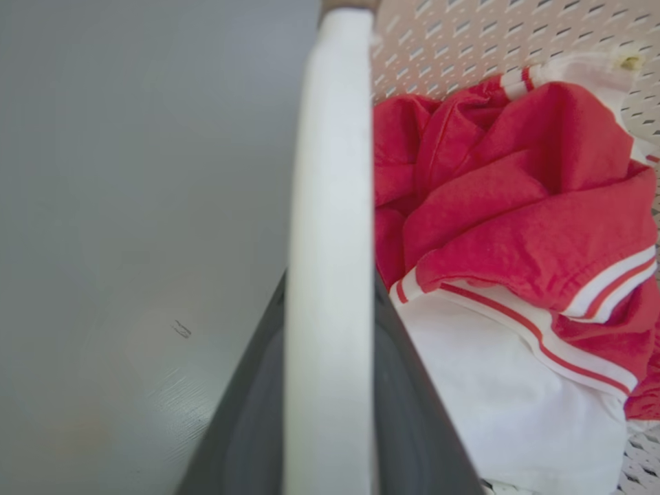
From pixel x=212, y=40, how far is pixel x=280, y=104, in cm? Straight line: 12.5cm.
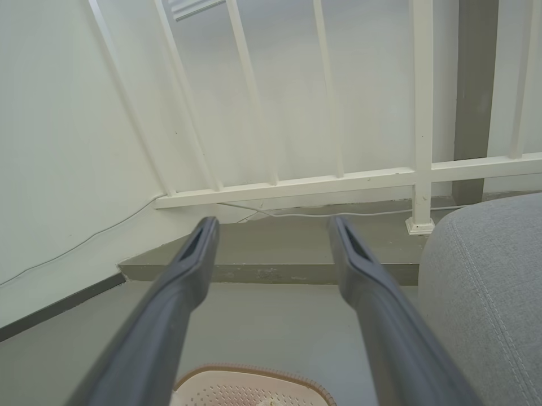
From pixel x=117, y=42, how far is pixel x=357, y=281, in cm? Straight line: 101.4cm.
